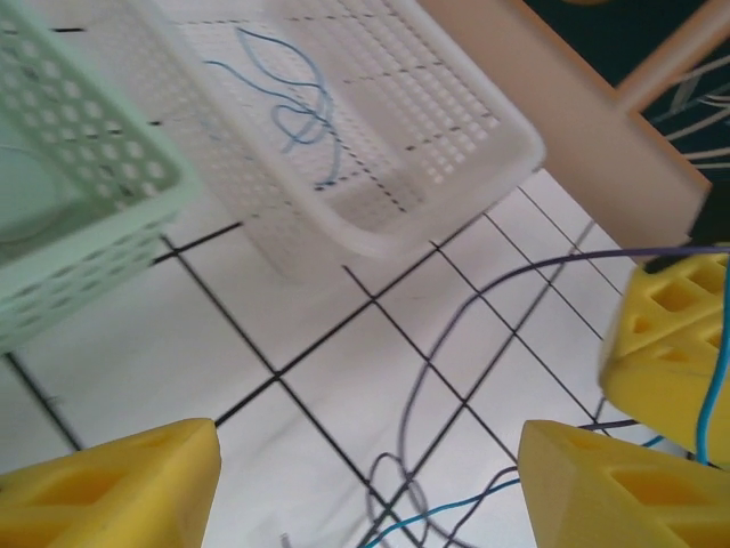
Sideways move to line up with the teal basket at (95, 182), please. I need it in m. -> left by 0.155 m
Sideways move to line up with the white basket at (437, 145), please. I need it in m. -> right by 0.067 m
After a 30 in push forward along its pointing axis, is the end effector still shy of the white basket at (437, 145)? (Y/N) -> N
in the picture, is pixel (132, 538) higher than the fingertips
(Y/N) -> N
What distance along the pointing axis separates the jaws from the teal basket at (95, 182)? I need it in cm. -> 18.2 cm
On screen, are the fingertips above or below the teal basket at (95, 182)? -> below
